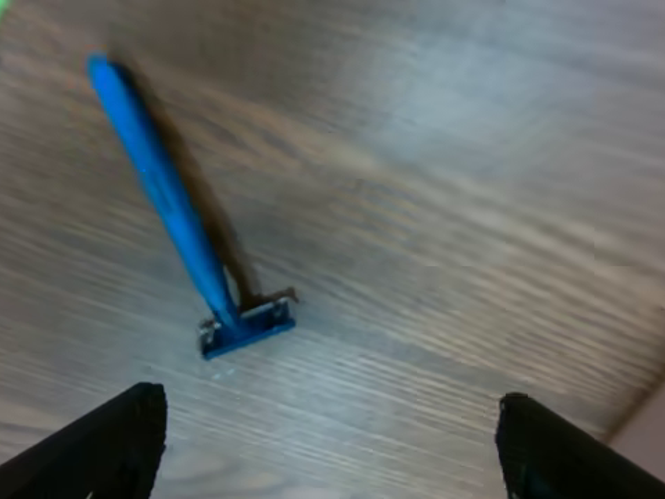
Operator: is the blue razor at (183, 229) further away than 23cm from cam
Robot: no
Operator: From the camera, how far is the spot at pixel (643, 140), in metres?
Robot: The spot at pixel (643, 140) sits about 0.162m away.
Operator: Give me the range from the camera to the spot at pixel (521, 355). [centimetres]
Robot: I'd say 19.4cm.
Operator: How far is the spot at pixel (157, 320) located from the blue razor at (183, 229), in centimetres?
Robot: Around 5.2cm.
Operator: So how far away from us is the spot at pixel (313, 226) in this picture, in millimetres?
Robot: 171mm from the camera.
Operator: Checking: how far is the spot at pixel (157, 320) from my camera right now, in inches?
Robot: Somewhere near 7.3in.
